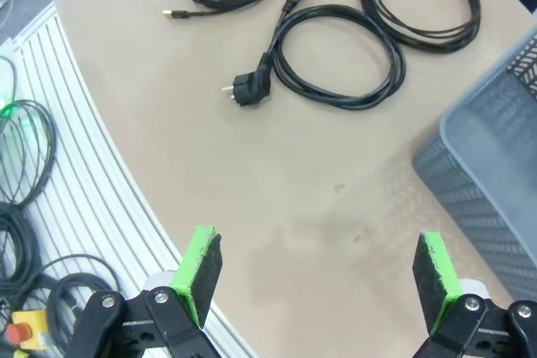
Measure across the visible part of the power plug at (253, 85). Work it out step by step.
Actual size ≈ 5.3 cm
Endpoints: (234, 100), (271, 71)
Size in pixels = √((271 - 234)² + (100 - 71)²) = 47 px
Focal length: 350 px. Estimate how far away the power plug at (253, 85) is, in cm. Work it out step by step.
Distance from the camera = focal length · actual size / size in pixels = 350 · 5.3 / 47 = 39.5 cm
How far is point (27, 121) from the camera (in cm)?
56.4
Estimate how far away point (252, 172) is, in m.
0.389
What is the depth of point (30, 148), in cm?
55.0
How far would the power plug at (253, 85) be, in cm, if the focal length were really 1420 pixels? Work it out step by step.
Distance from the camera = focal length · actual size / size in pixels = 1420 · 5.3 / 47 = 160.1 cm
